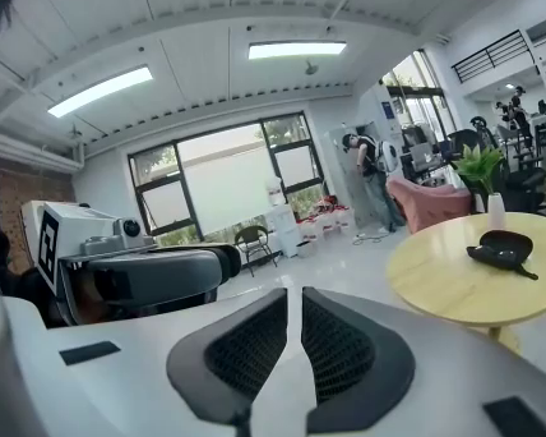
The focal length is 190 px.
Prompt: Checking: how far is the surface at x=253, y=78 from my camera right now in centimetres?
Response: 255cm.

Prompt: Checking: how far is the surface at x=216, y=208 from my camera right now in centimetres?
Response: 344cm.

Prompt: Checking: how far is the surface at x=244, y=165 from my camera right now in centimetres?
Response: 351cm.

